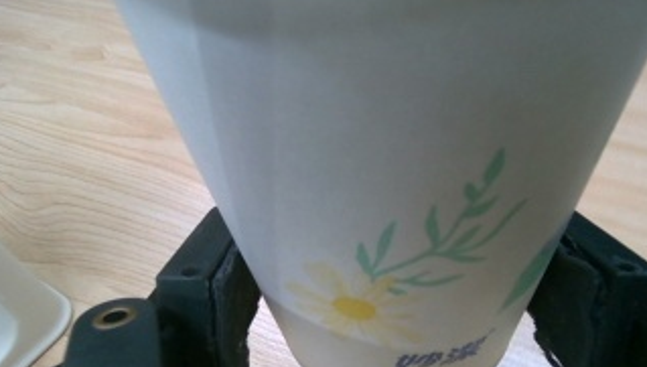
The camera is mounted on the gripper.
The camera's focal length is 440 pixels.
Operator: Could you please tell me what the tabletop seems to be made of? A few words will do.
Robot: Wood or wood-effect laminate
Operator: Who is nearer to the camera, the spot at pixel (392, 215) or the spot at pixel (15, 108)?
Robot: the spot at pixel (392, 215)
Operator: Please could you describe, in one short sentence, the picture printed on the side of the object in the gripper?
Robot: It shows a yellow flower with green leafy sprigs.
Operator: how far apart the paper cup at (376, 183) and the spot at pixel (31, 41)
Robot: 493mm
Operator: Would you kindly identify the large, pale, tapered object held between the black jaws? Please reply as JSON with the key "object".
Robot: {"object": "paper cup"}
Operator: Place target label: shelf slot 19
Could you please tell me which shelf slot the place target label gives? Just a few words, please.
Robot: Shelf slot 19
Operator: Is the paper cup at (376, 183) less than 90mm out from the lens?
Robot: yes
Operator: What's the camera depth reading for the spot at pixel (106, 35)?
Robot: 422mm
